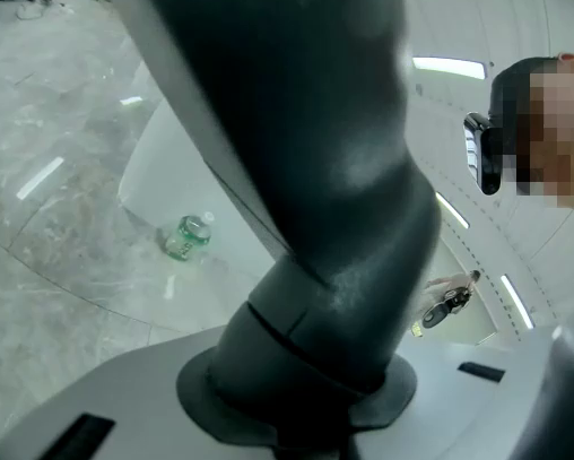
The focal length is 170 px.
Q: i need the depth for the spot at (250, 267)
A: 0.724 m.
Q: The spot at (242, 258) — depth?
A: 0.671 m.
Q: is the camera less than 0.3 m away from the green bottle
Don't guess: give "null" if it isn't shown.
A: Nope.
